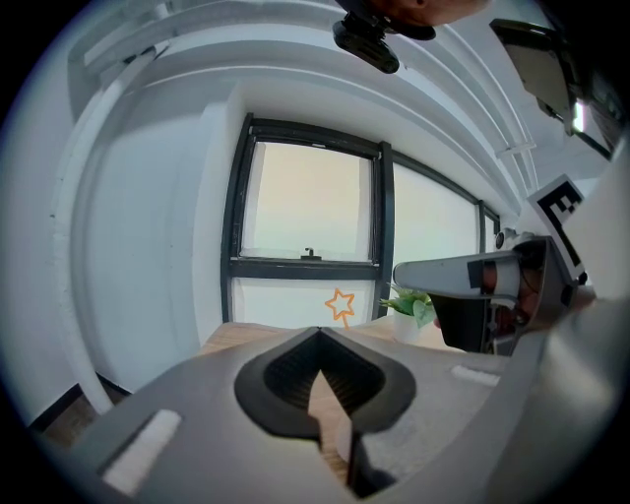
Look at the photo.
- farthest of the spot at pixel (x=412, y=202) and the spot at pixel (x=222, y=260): spot at pixel (x=412, y=202)
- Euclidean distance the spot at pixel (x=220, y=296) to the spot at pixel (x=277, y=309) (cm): 29.8
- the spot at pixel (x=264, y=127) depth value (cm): 67.5
